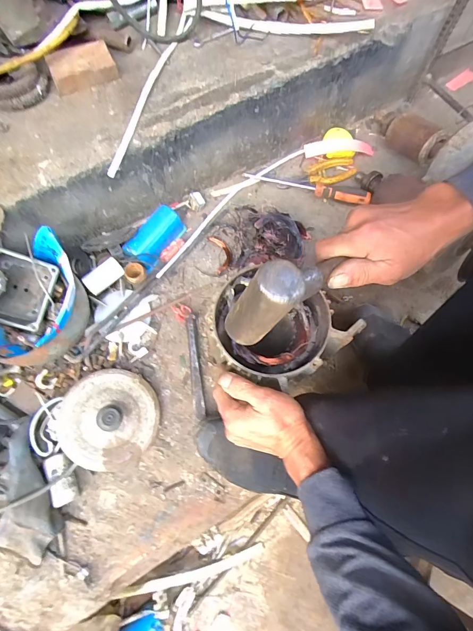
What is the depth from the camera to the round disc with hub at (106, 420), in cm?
51.7
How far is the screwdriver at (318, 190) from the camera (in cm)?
68.4
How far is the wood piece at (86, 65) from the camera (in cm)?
54.6
